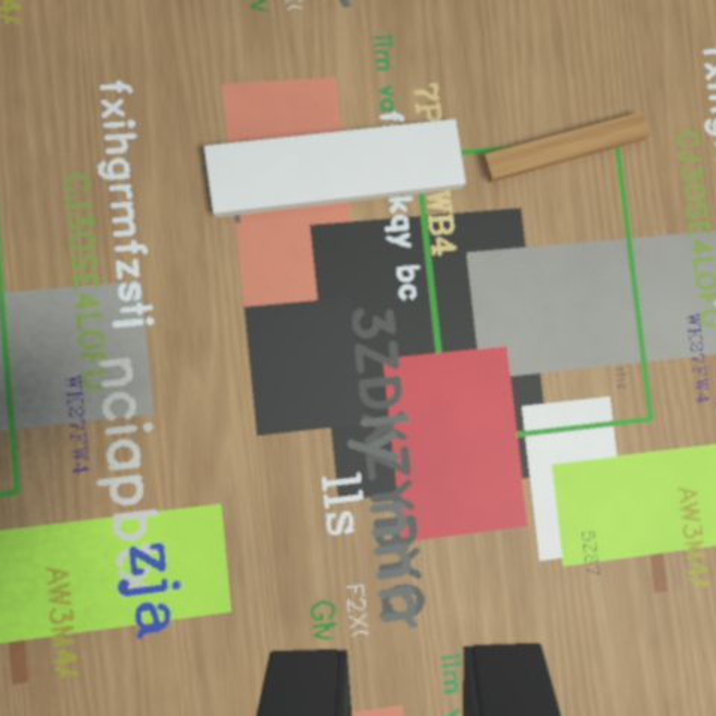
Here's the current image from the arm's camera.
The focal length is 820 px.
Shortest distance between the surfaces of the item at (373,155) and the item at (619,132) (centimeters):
1
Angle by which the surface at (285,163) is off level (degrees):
0
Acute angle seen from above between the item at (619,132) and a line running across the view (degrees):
17
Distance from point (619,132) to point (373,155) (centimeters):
9
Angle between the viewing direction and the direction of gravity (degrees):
5
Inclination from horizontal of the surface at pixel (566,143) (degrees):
0
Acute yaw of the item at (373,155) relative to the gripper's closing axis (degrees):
7
